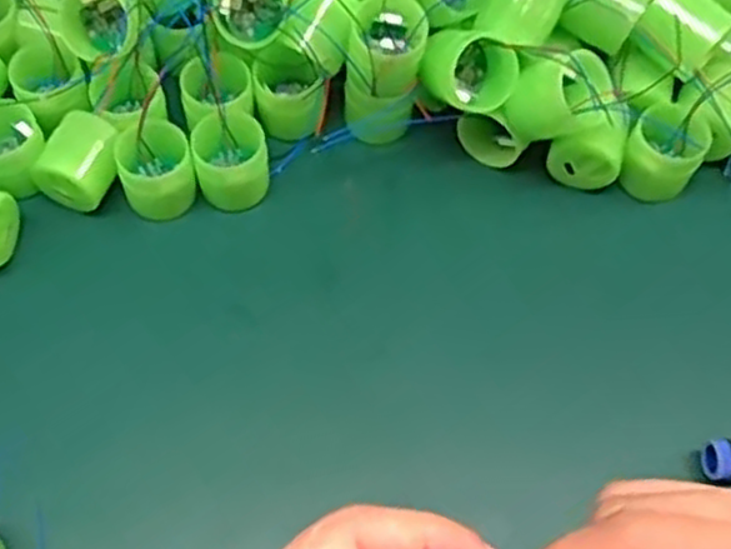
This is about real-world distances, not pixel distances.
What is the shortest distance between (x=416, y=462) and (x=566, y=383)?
6.9 centimetres

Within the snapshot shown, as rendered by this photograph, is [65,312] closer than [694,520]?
No

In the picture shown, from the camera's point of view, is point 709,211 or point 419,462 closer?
point 419,462

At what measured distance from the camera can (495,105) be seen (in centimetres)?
35.1

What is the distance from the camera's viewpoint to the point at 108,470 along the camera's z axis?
0.984 feet

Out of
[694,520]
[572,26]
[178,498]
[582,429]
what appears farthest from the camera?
[572,26]

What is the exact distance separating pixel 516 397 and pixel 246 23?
18.8cm

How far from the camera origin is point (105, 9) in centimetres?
35.4

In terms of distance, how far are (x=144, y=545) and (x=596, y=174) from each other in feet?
0.74

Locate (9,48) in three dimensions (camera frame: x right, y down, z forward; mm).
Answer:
(-153, -97, 370)

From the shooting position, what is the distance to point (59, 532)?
286mm

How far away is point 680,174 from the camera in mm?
362

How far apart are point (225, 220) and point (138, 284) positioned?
1.75 inches

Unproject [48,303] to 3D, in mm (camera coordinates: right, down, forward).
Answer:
(-124, 11, 331)

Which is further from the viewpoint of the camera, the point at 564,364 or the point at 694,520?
the point at 564,364

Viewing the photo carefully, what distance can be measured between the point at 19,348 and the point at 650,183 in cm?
25.8

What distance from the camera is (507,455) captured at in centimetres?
32.8

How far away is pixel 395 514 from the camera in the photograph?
0.699 feet

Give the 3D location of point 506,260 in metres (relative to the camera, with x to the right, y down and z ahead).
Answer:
(0.058, -0.005, 0.360)

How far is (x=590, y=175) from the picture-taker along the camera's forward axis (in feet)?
1.19

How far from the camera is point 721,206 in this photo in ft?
1.21

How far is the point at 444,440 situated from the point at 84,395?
13.6cm

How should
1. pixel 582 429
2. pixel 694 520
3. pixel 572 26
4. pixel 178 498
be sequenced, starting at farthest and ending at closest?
pixel 572 26 > pixel 582 429 > pixel 178 498 > pixel 694 520
